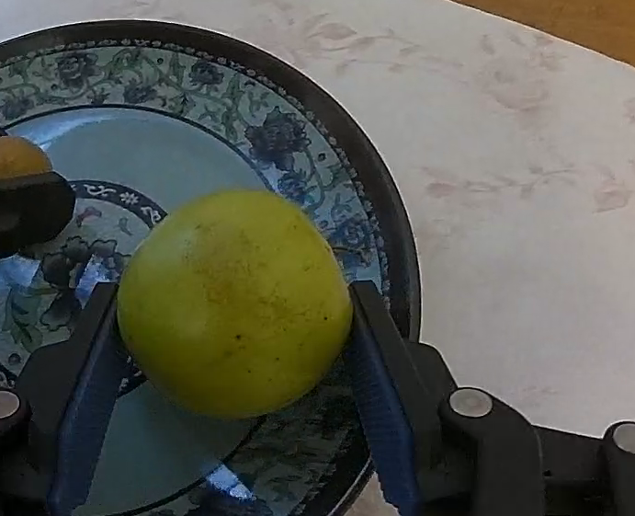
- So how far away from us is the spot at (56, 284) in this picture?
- 13.9 cm
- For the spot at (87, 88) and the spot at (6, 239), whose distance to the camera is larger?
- The spot at (87, 88)
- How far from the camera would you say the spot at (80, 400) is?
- 7.9 cm
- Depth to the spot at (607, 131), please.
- 18.2 cm
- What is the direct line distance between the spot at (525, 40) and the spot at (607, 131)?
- 5.1 cm
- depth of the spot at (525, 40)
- 20.2 cm
